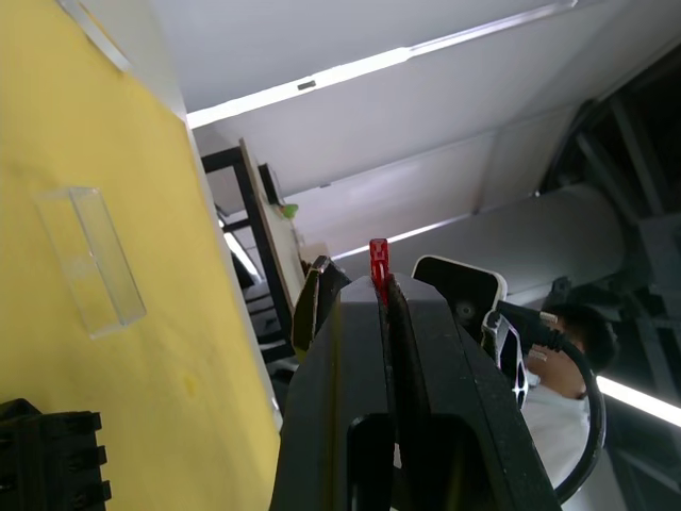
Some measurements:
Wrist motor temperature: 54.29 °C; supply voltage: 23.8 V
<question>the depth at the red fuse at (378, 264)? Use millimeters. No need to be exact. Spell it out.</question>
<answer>one hundred one millimetres</answer>
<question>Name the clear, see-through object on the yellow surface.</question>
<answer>A clear plastic box</answer>
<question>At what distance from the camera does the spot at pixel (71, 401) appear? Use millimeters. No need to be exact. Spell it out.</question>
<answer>two hundred fourteen millimetres</answer>
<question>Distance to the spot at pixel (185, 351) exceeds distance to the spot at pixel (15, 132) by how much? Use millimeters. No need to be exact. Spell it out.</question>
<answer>one hundred thirty-nine millimetres</answer>
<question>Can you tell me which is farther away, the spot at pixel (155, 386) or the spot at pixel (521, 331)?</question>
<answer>the spot at pixel (155, 386)</answer>
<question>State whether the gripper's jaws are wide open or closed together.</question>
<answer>Closed together</answer>
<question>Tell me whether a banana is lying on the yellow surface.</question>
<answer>No, there is no banana on the yellow surface.</answer>
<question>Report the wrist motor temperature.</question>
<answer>54.29 °C</answer>
